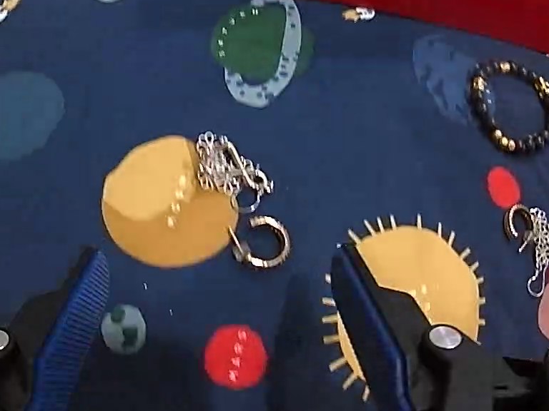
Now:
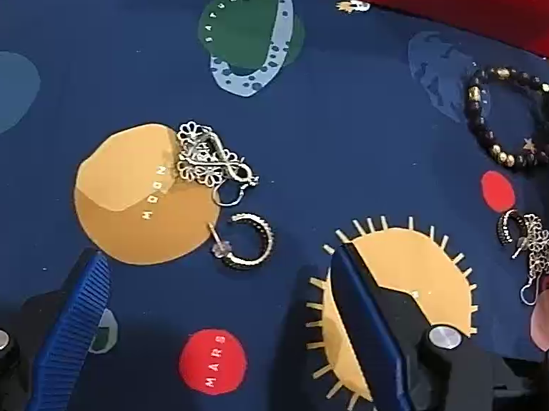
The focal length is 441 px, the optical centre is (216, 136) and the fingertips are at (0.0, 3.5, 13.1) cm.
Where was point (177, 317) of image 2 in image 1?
[201, 316]
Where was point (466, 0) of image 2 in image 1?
[468, 3]
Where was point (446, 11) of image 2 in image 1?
[449, 15]
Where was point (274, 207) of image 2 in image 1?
[289, 210]
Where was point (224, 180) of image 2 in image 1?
[242, 187]
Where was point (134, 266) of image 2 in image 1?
[159, 269]
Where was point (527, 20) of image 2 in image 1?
[528, 19]
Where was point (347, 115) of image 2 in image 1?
[356, 121]
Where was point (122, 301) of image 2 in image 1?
[148, 302]
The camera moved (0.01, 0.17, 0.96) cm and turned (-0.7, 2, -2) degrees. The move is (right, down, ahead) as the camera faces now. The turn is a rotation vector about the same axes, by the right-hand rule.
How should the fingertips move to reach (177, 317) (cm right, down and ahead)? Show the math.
Match in image 1: (201, 316)
Lens distortion: too large to triangulate
Depth by eye: about 11.8 cm
Right of the camera: about -1.1 cm
Down from the camera: about 5.2 cm
Offset = (right, down, depth) - fingertips = (-1.1, 5.2, 11.8) - (0.0, 3.5, 13.1) = (-1.1, 1.7, -1.3) cm
Between the fingers? maybe
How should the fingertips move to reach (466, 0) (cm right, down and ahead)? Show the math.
Match in image 1: (468, 3)
Lens distortion: too large to triangulate
Depth by eye: about 19.3 cm
Right of the camera: about 12.9 cm
Down from the camera: about -7.0 cm
Offset = (right, down, depth) - fingertips = (12.9, -7.0, 19.3) - (0.0, 3.5, 13.1) = (12.9, -10.5, 6.2) cm
Between the fingers? no
